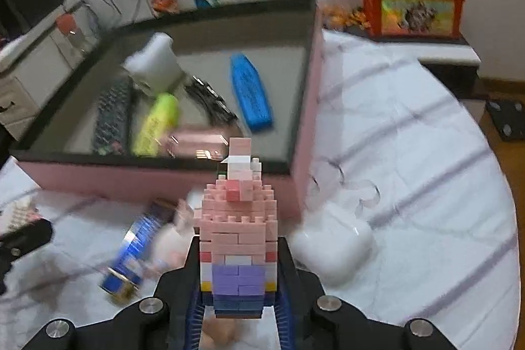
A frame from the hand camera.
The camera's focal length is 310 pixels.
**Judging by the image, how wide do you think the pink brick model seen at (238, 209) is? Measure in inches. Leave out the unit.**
1.0

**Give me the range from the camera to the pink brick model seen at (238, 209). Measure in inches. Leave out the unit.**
3.9

